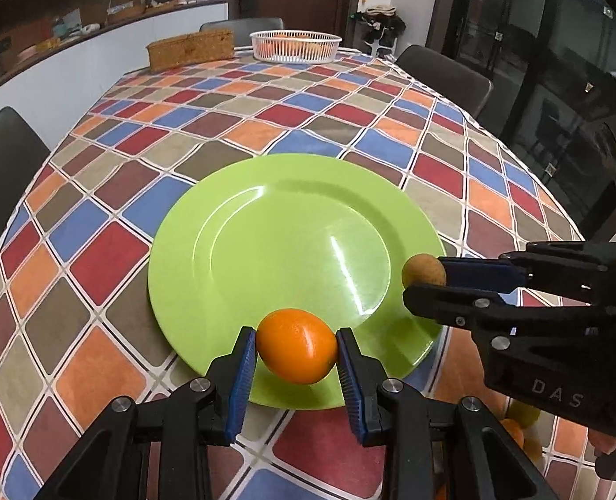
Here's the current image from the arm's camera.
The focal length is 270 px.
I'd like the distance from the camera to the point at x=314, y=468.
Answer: About 11.5 cm.
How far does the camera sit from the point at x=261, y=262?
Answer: About 19.2 cm.
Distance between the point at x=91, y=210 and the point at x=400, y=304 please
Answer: About 30.8 cm.
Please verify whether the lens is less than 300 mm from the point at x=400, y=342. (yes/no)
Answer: Yes.
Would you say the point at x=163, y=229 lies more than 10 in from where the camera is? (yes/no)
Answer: No.
